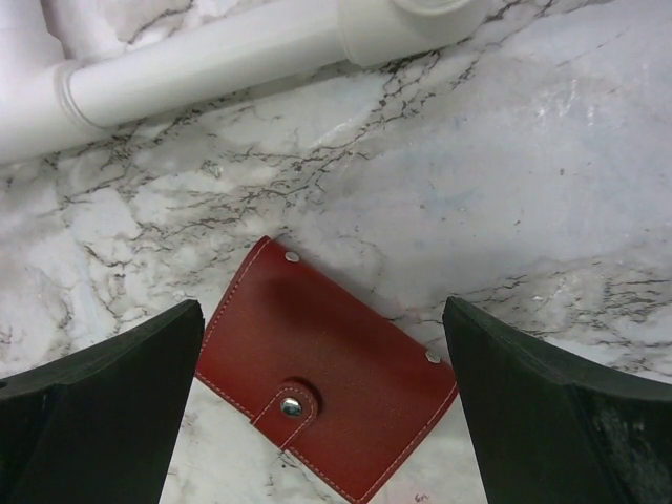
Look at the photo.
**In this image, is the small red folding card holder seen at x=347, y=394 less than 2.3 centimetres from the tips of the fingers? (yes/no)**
no

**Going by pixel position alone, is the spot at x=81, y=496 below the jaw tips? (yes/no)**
yes

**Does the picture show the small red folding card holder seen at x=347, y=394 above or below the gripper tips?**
below

